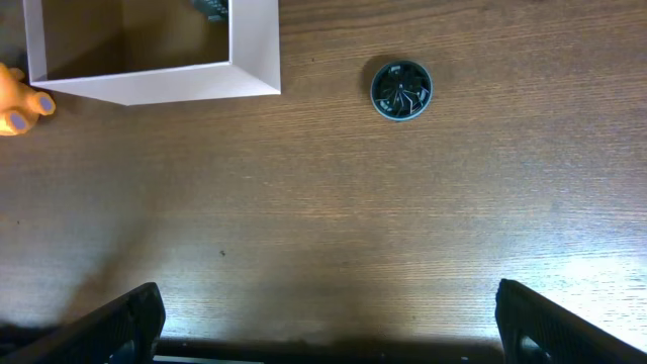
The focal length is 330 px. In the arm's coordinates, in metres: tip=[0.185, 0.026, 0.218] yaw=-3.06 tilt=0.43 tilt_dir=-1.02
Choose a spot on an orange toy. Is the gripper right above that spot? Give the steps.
Orange toy: at (25, 104)
Going straight down, the gripper lands at: (370, 206)
Gap right in the image ~ -0.380 m
Gap up in the image ~ 0.106 m
Image right, in the arm's axes = (cos(yaw), sin(yaw)) = (cos(-3.06), sin(-3.06)) = (-0.997, -0.082)
Image up, in the arm's axes = (-sin(yaw), cos(yaw)) = (0.082, -0.997)
Move = gap right * image right + gap up * image up = -0.380 * (-0.997, -0.082) + 0.106 * (0.082, -0.997) = (0.388, -0.075) m
New position = tip + move = (0.185, 0.026) + (0.388, -0.075) = (0.573, -0.049) m
Length of the move = sqrt(0.388**2 + (-0.075)**2) = 0.395 m
Lined up (within 0.02 m)? 0.395 >= 0.02, so no
